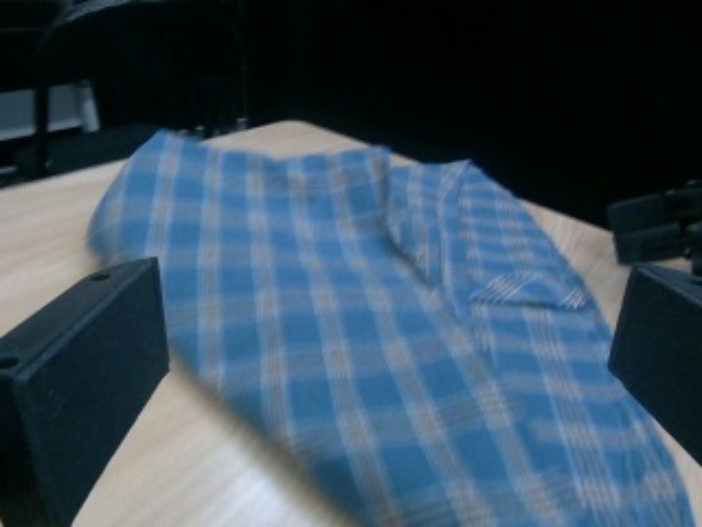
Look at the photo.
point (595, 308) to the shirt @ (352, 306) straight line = 7.5 in
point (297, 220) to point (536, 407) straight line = 7.8 in
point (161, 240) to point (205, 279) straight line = 1.8 in
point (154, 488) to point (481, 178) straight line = 16.5 in
